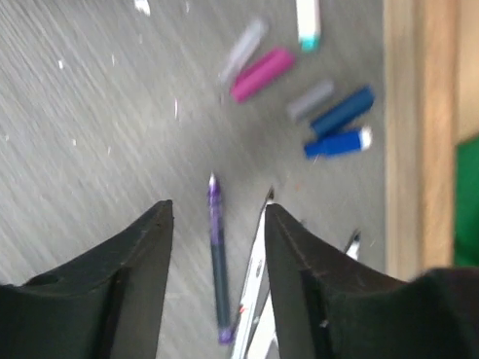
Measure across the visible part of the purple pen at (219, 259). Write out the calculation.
Physical span ≈ 12.1 cm
Endpoints: (212, 174), (226, 344)
Span in the image = √((226 − 212)² + (344 − 174)²) = 171 px
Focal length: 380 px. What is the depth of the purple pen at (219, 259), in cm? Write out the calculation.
Depth = focal length × physical span ÷ span in the image = 380 × 12.1 ÷ 171 = 26.9 cm
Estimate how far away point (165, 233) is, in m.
0.12
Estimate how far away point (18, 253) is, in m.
0.27
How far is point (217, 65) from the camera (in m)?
0.24
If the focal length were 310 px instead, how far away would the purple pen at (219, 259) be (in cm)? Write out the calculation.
Depth = focal length × physical span ÷ span in the image = 310 × 12.1 ÷ 171 = 21.9 cm
